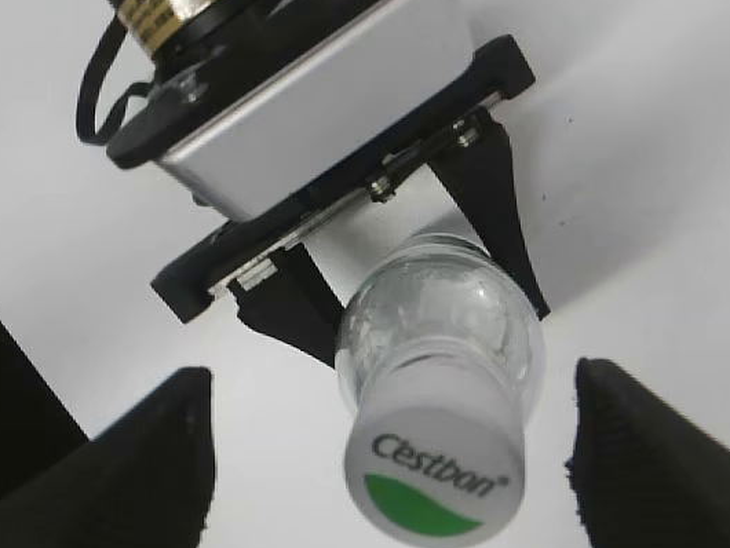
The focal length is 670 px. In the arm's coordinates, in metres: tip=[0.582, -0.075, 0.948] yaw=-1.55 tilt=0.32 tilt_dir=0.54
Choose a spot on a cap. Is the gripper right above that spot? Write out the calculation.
Cap: at (431, 488)
Where the gripper would land: (394, 417)
Error right in the image ~ 0.007 m
Error up in the image ~ -0.010 m
Image right, in the arm's axes = (cos(yaw), sin(yaw)) = (cos(-1.55), sin(-1.55)) = (0.021, -1.000)
Image up, in the arm's axes = (-sin(yaw), cos(yaw)) = (1.000, 0.021)
Move = error right * image right + error up * image up = 0.007 * (0.021, -1.000) + (-0.010) * (1.000, 0.021) = (-0.010, -0.007) m
Goal = tip + move = (0.582, -0.075) + (-0.010, -0.007) = (0.572, -0.082) m
Distance to move = sqrt((-0.010)**2 + (-0.007)**2) = 0.012 m
Lined up (within 0.02 m)? 0.012 < 0.02, so yes
